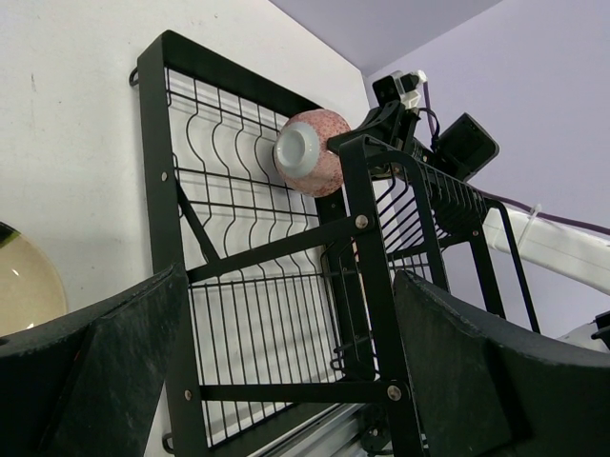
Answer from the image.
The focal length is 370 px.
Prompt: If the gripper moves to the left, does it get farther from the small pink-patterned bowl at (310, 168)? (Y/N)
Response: Y

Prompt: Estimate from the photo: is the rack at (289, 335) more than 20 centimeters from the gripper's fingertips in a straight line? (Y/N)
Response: Y

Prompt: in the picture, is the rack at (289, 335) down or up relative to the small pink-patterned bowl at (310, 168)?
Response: down

